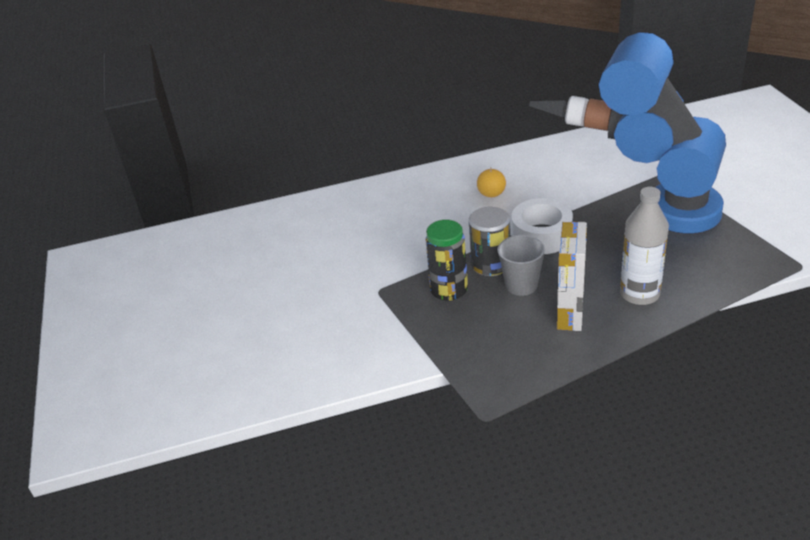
- point-to-point distance the can at (488,239)–the cup at (521,272): 0.09 m.
- 3D distance between the bottle at (644,250) and the box at (571,275): 0.14 m.
- the spot at (478,216) ↔ the spot at (460,263) distance: 0.11 m.
